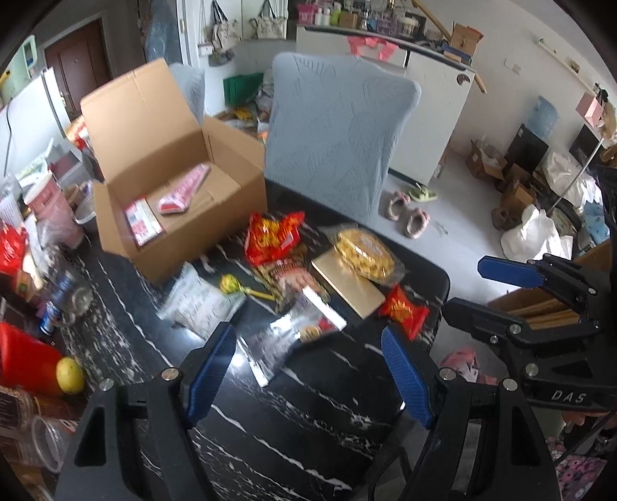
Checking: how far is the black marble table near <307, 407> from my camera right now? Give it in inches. Somewhere near 9.5 in.
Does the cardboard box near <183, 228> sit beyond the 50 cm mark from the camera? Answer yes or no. No.
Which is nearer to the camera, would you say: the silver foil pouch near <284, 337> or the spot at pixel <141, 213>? Pretty sure it's the silver foil pouch near <284, 337>.
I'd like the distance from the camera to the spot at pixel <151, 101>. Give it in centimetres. 35.5 cm or so.
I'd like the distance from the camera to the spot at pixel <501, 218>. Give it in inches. It's roughly 56.1 in from the lens.
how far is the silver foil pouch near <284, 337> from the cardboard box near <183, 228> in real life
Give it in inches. Looks like 7.5 in.
